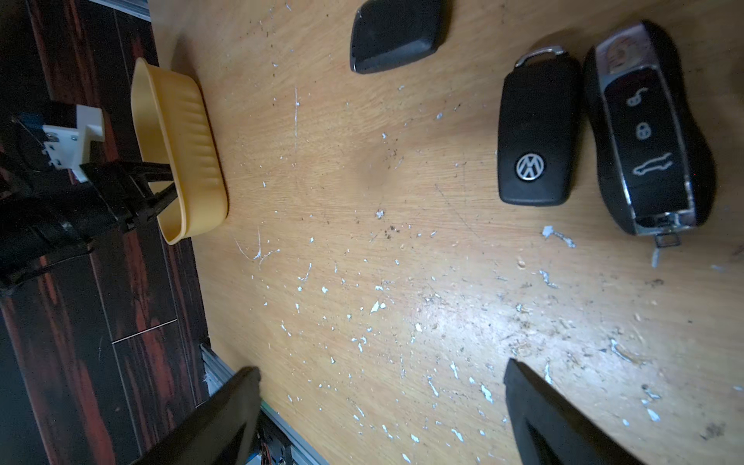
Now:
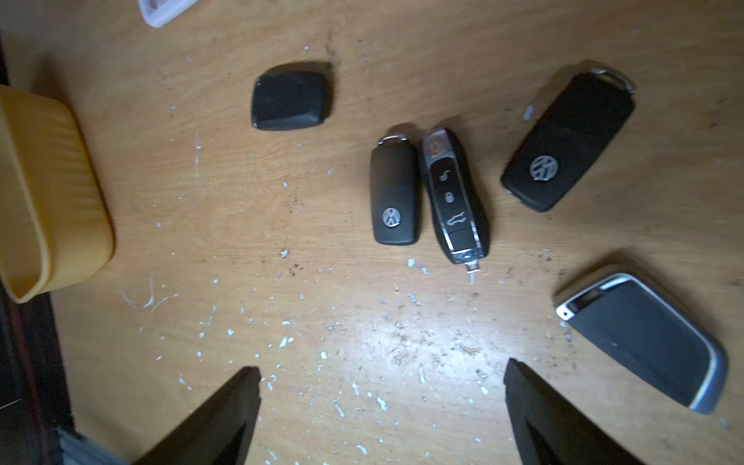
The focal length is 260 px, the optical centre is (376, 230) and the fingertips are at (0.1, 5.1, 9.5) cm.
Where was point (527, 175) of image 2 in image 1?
out of view
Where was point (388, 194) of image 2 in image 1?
[528, 135]
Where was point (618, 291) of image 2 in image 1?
out of view
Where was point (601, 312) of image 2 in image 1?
out of view
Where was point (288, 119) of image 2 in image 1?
[394, 51]
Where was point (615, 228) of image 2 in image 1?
out of view
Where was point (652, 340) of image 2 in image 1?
out of view
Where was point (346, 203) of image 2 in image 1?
[458, 154]
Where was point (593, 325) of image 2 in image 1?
out of view
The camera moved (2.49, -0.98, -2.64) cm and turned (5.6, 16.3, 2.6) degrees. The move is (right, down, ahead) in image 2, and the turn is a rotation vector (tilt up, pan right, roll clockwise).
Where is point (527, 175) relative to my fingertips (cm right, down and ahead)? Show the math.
Match in image 1: out of view, so can't triangulate
Depth: about 13.9 cm
Right of the camera: about 8.1 cm
Down from the camera: about -2.7 cm
From the fingertips = (right, down, depth) - fingertips = (8.1, -2.7, 13.9) - (0.1, 5.1, 9.5) = (8.0, -7.8, 4.4) cm
Between the fingers? no
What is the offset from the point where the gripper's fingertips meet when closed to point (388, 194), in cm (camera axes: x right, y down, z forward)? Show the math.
Match in image 1: (528, 135)
Lens distortion: small
Without the rotation = (528, 135) rotated by (-5.6, -16.3, -2.6) degrees = (435, 167)
Shift in x = 435 - 388 = 47 px
Pixels from centre = 435 - 376 = 59 px
Depth = (focal length * move right - pixels from centre * move ahead) / shift = (260 * 2.49 - 59 * (-2.64)) / 47 = (647.4 - (-155.76)) / 47 = 803.16 / 47 = 17.1 cm
Right of the camera: about 0.8 cm
Down from the camera: about -2.2 cm
From the fingertips = (right, down, depth) - fingertips = (0.8, -2.2, 17.1) - (0.1, 5.1, 9.5) = (0.7, -7.3, 7.6) cm
Between the fingers? no
